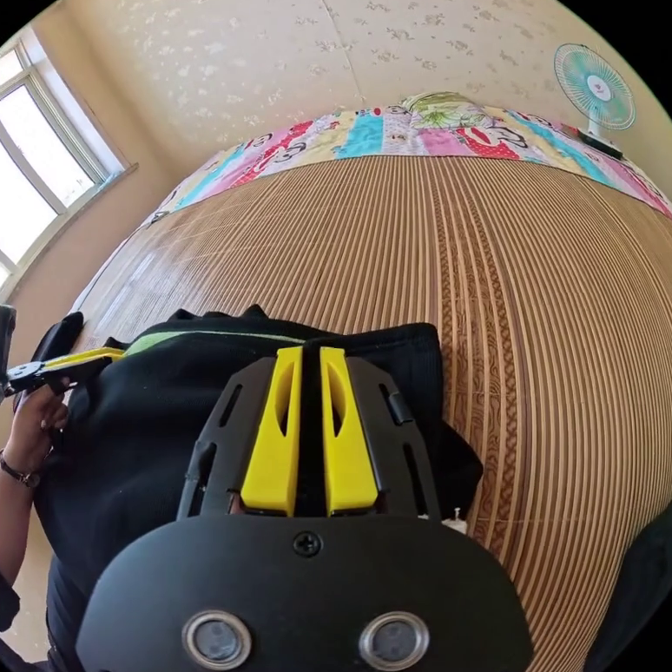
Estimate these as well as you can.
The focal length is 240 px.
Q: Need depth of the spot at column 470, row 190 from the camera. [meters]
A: 0.363 m
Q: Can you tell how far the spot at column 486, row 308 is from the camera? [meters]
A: 0.226 m
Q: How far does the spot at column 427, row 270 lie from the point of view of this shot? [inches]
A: 10.7 in
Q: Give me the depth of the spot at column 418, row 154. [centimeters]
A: 50.3 cm
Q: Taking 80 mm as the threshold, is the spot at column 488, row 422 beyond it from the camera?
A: Yep
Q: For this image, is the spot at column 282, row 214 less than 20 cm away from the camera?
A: Nope
